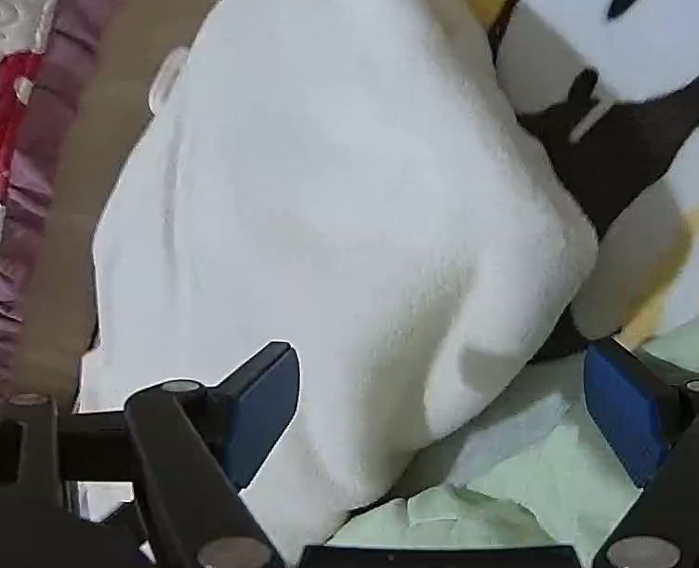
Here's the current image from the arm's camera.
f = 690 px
<question>Next, the distance between pixel (x=534, y=76) and pixel (x=606, y=302).
Options: 6.4 in | 3.0 in | 13.3 in | 27.8 in</question>
<answer>3.0 in</answer>
<question>What distance is pixel (x=574, y=109) from the camera at?
Options: 3.6 in | 7.5 in</question>
<answer>7.5 in</answer>
<question>please estimate depth for pixel (x=249, y=41)
Options: 12.4 in | 7.1 in | 21.7 in</question>
<answer>12.4 in</answer>
<question>I need to know which is nearer the camera, pixel (x=36, y=117) or pixel (x=534, y=76).
Options: pixel (x=534, y=76) | pixel (x=36, y=117)</question>
<answer>pixel (x=534, y=76)</answer>
<question>What is the distance between pixel (x=577, y=264) and pixel (x=14, y=132), measured point to point?
Options: 11.3 in | 21.0 in</question>
<answer>21.0 in</answer>
<question>How far is pixel (x=577, y=264) from me, looking through this camera?
Options: 3.3 in | 6.5 in</question>
<answer>6.5 in</answer>
